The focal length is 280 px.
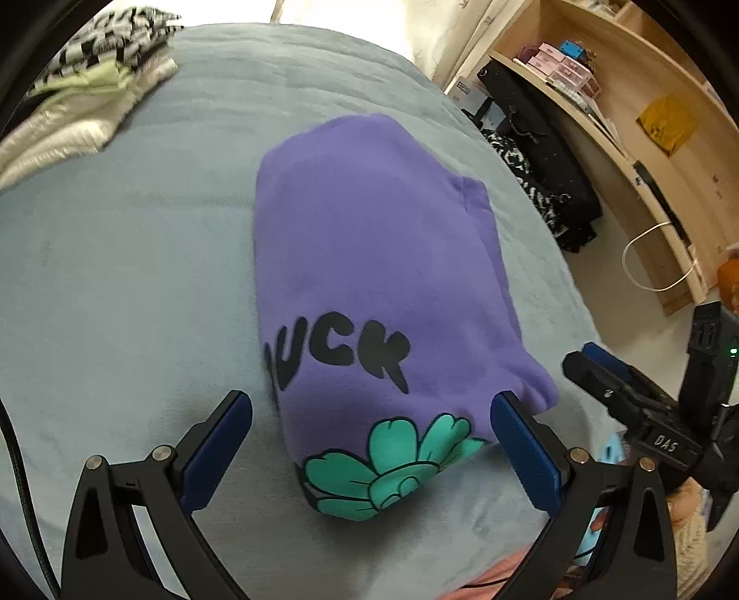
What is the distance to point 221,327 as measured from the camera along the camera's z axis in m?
0.177

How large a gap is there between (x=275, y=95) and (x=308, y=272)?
1.374 ft

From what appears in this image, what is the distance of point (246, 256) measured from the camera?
21.0 cm

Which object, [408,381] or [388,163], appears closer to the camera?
[408,381]

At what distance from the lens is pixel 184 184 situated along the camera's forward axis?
0.215 meters

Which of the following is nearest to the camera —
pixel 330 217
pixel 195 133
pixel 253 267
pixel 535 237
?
pixel 330 217

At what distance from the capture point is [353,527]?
0.149 metres

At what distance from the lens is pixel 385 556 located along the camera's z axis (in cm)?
14.4

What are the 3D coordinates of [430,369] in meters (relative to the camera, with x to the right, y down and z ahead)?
(0.031, 0.028, 0.135)

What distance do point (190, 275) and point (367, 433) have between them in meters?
0.170

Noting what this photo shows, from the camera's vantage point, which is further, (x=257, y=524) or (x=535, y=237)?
(x=535, y=237)

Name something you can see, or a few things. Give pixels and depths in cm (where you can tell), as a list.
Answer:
- light blue bed cover (116, 277)
- wooden shelf (647, 139)
- folded purple sweatshirt (370, 259): 14.7 cm

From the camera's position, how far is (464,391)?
0.140 metres

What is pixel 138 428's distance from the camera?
4.80 inches

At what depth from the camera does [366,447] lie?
0.381 ft

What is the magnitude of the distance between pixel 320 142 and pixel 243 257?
109 mm

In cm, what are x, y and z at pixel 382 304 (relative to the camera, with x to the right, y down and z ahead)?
(0.7, -0.4, 13.9)

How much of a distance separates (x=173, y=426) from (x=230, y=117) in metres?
0.378
